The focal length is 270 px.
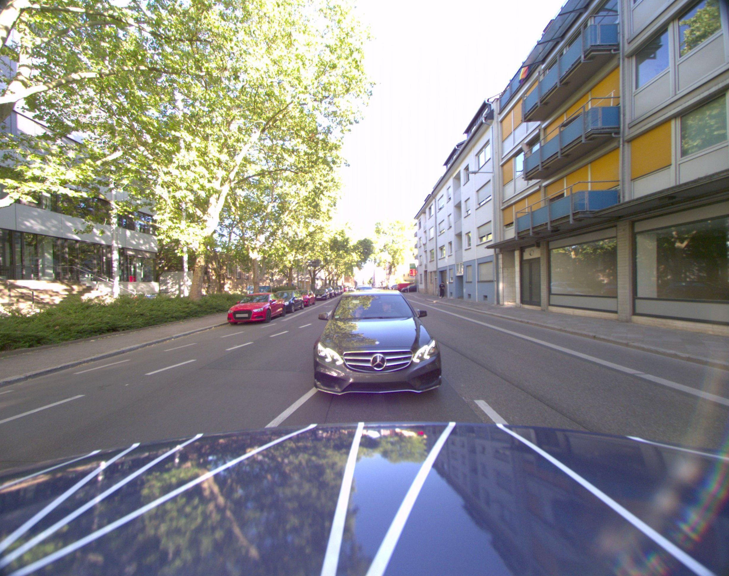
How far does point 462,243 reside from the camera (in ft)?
85.6

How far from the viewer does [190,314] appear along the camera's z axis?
13.3m

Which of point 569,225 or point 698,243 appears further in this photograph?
point 698,243

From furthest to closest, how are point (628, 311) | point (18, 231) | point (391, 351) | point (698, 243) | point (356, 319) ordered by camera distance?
point (18, 231) → point (698, 243) → point (628, 311) → point (356, 319) → point (391, 351)

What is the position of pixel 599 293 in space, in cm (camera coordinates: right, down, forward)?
(1116, 27, 1286)

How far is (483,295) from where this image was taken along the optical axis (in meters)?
20.1

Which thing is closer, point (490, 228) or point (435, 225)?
point (490, 228)

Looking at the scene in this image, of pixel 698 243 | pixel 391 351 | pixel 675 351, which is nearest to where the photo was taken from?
pixel 391 351

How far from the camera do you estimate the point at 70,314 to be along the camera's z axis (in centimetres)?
886

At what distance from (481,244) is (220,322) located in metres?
18.1

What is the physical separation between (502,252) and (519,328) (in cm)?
839

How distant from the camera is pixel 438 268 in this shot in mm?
32291

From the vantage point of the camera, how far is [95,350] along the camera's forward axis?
7698 mm

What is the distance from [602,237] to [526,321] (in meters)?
4.04

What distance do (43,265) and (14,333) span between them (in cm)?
1832

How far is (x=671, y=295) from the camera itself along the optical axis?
12918 millimetres

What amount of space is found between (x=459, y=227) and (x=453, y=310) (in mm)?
10770

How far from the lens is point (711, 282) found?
1288 cm

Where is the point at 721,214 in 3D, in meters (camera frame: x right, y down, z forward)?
(8.76, -1.81, 6.69)

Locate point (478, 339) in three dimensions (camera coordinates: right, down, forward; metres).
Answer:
(3.46, 1.55, 8.24)

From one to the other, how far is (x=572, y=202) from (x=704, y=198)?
297 centimetres

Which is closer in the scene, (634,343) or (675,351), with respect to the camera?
(675,351)

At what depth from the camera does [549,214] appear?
416 inches
